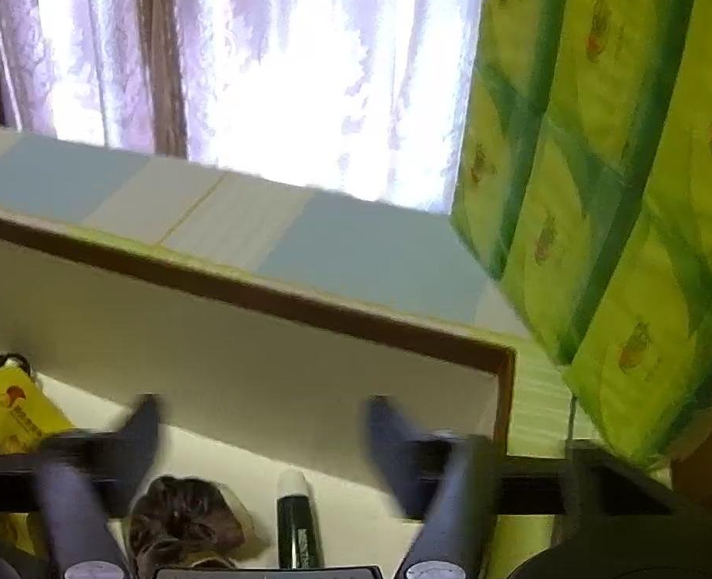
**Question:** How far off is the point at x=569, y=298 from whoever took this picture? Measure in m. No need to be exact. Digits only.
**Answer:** 0.32

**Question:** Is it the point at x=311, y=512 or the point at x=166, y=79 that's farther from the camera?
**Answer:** point at x=166, y=79

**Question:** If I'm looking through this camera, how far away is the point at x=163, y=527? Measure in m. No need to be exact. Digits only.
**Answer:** 0.21

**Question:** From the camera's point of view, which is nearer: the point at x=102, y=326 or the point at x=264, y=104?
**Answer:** point at x=102, y=326

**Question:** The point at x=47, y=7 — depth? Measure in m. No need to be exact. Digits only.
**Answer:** 1.20

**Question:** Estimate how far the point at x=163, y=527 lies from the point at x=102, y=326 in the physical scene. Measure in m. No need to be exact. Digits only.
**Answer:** 0.09

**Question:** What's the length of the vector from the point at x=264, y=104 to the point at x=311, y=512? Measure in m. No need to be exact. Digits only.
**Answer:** 1.22

